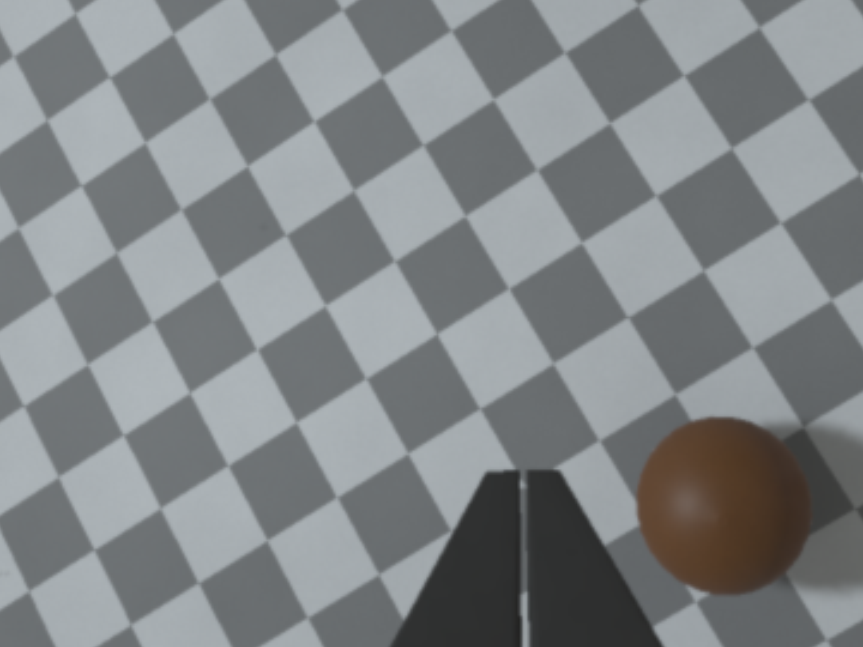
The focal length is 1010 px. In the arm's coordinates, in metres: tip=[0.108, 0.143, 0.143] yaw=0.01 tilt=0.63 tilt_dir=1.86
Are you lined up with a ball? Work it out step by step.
Ball: pixel (725, 506)
Spot straight below the gripper: (592, 435)
Error right in the image: about 0.024 m
Error up in the image: about -0.008 m
Image right, in the arm's axes = (cos(yaw), sin(yaw)) = (cos(0.01), sin(0.01)) = (1.000, 0.010)
Image up, in the arm's axes = (-sin(yaw), cos(yaw)) = (-0.010, 1.000)
Move = error right * image right + error up * image up = 0.024 * (1.000, 0.010) + (-0.008) * (-0.010, 1.000) = (0.024, -0.008) m
Target = tip + move = (0.108, 0.143) + (0.024, -0.008) = (0.132, 0.135) m
Distance to move = sqrt(0.024^2 + (-0.008)^2) = 0.025 m
Lined up (within 0.02 m)? 0.025 >= 0.02, so no
